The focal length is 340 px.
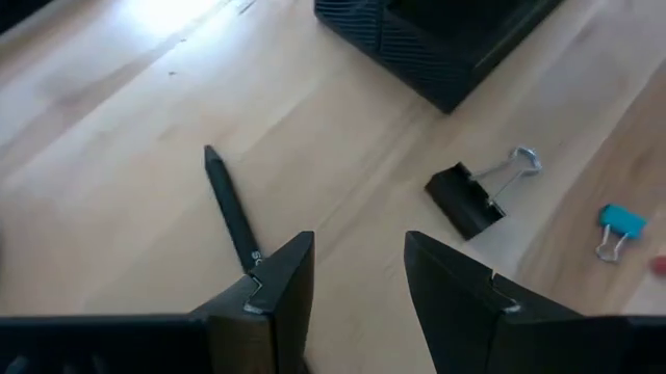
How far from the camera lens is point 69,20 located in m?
0.227

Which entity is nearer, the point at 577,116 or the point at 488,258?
the point at 488,258

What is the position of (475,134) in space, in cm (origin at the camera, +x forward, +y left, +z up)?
(18.5, -7.7, 3.1)

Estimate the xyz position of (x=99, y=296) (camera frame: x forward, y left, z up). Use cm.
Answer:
(15.9, 11.3, -5.1)

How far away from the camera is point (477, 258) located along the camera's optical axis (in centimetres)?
16.0

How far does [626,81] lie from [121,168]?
0.291 meters

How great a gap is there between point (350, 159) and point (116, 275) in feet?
0.427

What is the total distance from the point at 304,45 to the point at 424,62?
0.260 feet

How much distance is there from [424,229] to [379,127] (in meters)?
0.062

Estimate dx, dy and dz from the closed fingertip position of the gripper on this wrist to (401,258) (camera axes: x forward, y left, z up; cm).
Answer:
(5.2, -2.1, -1.3)

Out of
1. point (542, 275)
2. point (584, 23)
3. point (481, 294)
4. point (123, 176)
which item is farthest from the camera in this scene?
point (584, 23)

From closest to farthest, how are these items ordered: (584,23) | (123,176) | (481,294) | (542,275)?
(481,294) < (542,275) < (123,176) < (584,23)

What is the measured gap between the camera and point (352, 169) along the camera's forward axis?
0.179 metres

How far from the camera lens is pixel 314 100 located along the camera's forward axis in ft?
0.644

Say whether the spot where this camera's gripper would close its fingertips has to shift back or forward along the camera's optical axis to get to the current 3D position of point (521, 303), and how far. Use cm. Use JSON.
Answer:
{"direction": "back", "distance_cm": 4.7}

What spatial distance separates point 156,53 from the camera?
0.214 metres

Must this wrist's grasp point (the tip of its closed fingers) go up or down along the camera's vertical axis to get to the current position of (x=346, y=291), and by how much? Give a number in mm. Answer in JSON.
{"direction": "down", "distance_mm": 28}

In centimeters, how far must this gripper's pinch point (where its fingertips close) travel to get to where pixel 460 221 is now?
7.2

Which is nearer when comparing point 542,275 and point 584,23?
point 542,275

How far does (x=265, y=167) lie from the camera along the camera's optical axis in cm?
18.2

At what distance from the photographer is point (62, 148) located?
0.190 metres

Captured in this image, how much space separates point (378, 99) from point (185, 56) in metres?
0.125

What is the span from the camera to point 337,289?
0.157m

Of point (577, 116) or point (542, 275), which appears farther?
point (577, 116)

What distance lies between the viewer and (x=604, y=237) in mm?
161

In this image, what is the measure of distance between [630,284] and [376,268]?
116 mm

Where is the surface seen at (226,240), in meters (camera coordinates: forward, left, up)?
(0.168, 0.054, -0.025)
